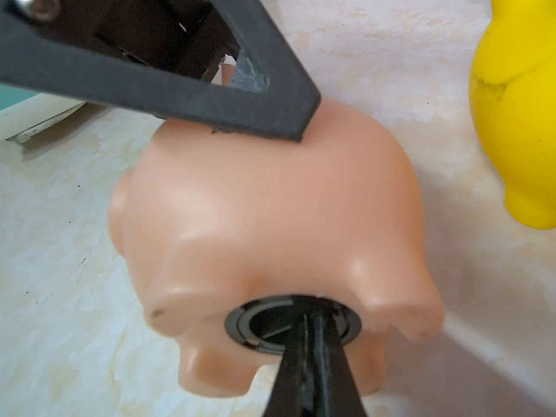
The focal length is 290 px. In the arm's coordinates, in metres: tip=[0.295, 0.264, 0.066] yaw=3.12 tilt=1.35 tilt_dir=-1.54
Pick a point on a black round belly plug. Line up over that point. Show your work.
Black round belly plug: pixel (244, 324)
Going straight down, the gripper lands at: (316, 335)
Offset right in the image ≈ -0.020 m
Offset up in the image ≈ -0.001 m
Image right, in the arm's axes = (cos(yaw), sin(yaw)) = (cos(3.12), sin(3.12)) = (-1.000, 0.022)
Image up, in the arm's axes = (-sin(yaw), cos(yaw)) = (-0.022, -1.000)
Move = offset right * image right + offset up * image up = -0.020 * (-1.000, 0.022) + (-0.001) * (-0.022, -1.000) = (0.020, 0.001) m
Goal = tip + move = (0.295, 0.264) + (0.020, 0.001) = (0.315, 0.265) m
Length of the move = sqrt(0.020^2 + 0.001^2) = 0.02002 m
Lined up before moving (within 0.02 m)? 0.02002 >= 0.02, so no
